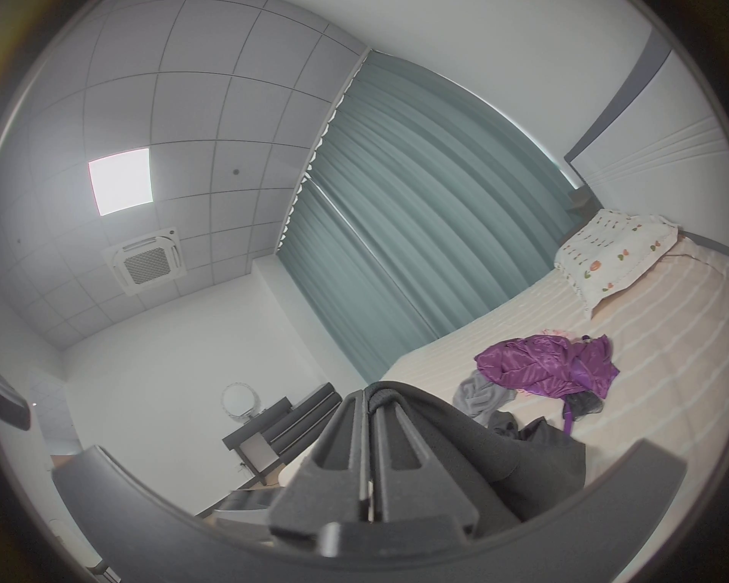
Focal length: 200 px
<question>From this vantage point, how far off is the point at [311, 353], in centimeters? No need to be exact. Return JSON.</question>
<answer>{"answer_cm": 281}</answer>
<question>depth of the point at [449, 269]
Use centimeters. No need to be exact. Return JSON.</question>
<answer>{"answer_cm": 164}</answer>
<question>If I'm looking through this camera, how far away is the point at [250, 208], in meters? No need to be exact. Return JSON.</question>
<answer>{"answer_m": 2.23}</answer>
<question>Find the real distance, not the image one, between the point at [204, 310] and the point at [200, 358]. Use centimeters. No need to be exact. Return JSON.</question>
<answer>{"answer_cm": 77}</answer>
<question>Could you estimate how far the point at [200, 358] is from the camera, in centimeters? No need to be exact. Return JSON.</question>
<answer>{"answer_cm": 223}</answer>
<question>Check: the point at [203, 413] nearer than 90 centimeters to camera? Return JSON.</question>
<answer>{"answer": false}</answer>
